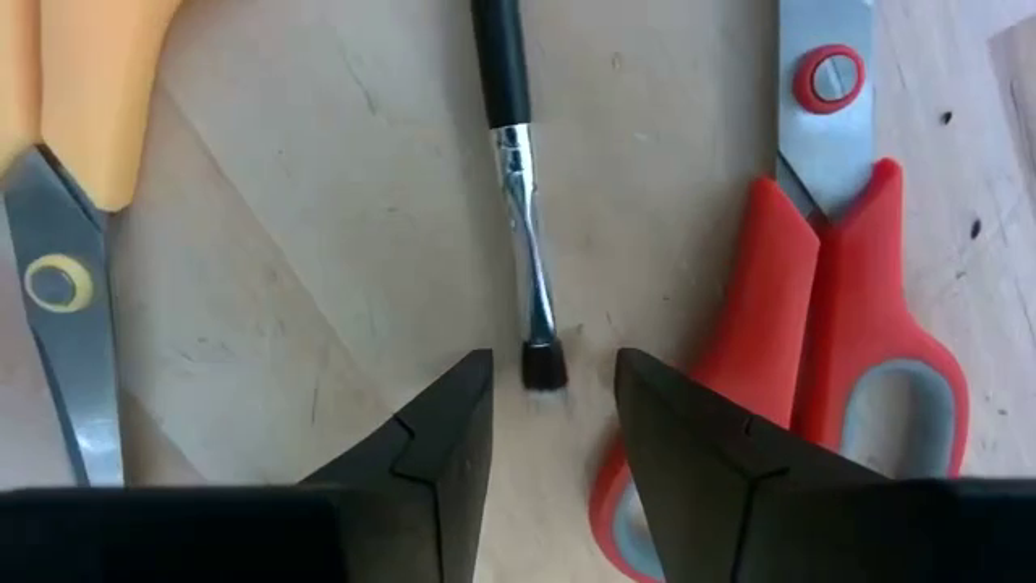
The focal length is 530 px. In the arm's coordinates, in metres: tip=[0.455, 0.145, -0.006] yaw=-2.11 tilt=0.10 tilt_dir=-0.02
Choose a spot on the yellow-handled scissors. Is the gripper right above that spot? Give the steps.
Yellow-handled scissors: at (81, 46)
Going straight down, the gripper lands at: (566, 377)
Error right in the picture ≈ -0.078 m
Error up in the picture ≈ 0.063 m
Picture right, in the arm's axes = (cos(yaw), sin(yaw)) = (cos(-2.11), sin(-2.11)) = (-0.513, -0.858)
Picture up, in the arm's axes = (-sin(yaw), cos(yaw)) = (0.858, -0.513)
Move = error right × picture right + error up × picture up = -0.078 × (-0.513, -0.858) + 0.063 × (0.858, -0.513) = (0.094, 0.035) m
Target = tip + move = (0.455, 0.145) + (0.094, 0.035) = (0.549, 0.180) m
Distance to move = √(0.094² + 0.035²) = 0.100 m
Lined up (within 0.02 m)? 0.100 ≥ 0.02, so no
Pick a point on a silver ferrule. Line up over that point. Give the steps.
Silver ferrule: at (512, 136)
Going straight down, the gripper lands at: (566, 377)
Error right in the picture ≈ -0.010 m
Error up in the picture ≈ 0.049 m
Picture right, in the arm's axes = (cos(yaw), sin(yaw)) = (cos(-2.11), sin(-2.11)) = (-0.513, -0.858)
Picture up, in the arm's axes = (-sin(yaw), cos(yaw)) = (0.858, -0.513)
Move = error right × picture right + error up × picture up = -0.010 × (-0.513, -0.858) + 0.049 × (0.858, -0.513) = (0.047, -0.017) m
Target = tip + move = (0.455, 0.145) + (0.047, -0.017) = (0.502, 0.128) m
Distance to move = √(0.047² + (-0.017)²) = 0.050 m
Lined up to begin with (within 0.02 m)? 0.050 ≥ 0.02, so no
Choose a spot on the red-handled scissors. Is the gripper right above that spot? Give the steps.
Red-handled scissors: at (818, 329)
Going straight down, the gripper lands at: (566, 377)
Error right in the picture ≈ 0.047 m
Error up in the picture ≈ 0.013 m
Picture right, in the arm's axes = (cos(yaw), sin(yaw)) = (cos(-2.11), sin(-2.11)) = (-0.513, -0.858)
Picture up, in the arm's axes = (-sin(yaw), cos(yaw)) = (0.858, -0.513)
Move = error right × picture right + error up × picture up = 0.047 × (-0.513, -0.858) + 0.013 × (0.858, -0.513) = (-0.013, -0.047) m
Target = tip + move = (0.455, 0.145) + (-0.013, -0.047) = (0.442, 0.098) m
Distance to move = √((-0.013)² + (-0.047)²) = 0.049 m
Lined up (within 0.02 m)? 0.049 ≥ 0.02, so no
